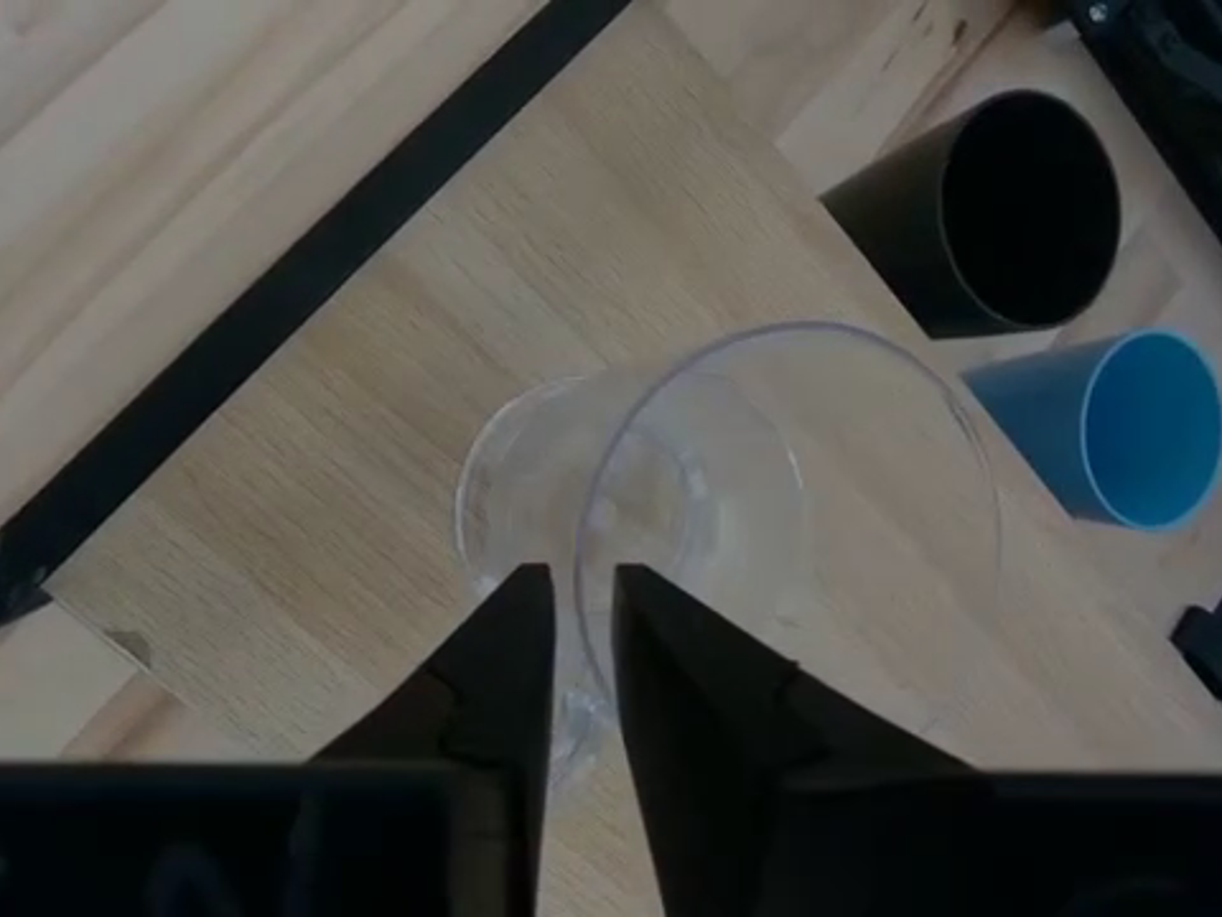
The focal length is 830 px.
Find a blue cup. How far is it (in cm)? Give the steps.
Location: (1067, 390)
Edges: (1084, 345), (1126, 526)
Size in pixels = √((1126 − 1084)² + (526 − 345)²) = 186 px
Physical size ≈ 7.5 cm
Depth = focal length × physical size ÷ size in pixels = 830 × 7.5 ÷ 186 = 33.5 cm
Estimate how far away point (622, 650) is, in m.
0.10
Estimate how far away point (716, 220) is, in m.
0.21
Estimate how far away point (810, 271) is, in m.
0.21
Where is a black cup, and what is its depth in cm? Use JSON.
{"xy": [976, 215], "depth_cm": 31.5}
